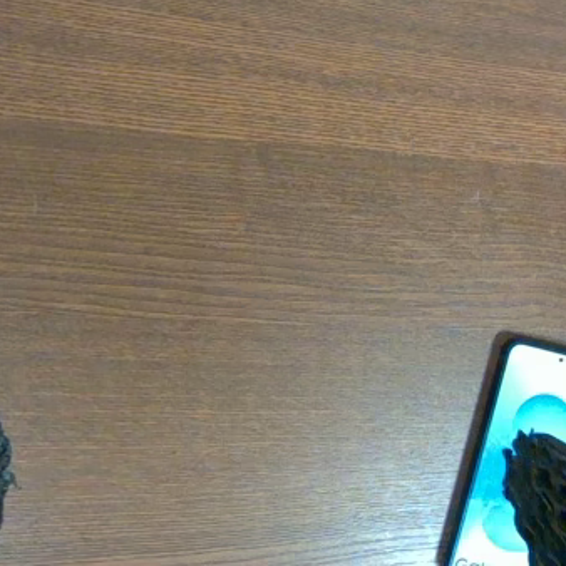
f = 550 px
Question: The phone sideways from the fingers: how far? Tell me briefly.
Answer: Estimate: 0.181 metres right.

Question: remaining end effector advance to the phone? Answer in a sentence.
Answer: The phone is 0.206 metres ahead.

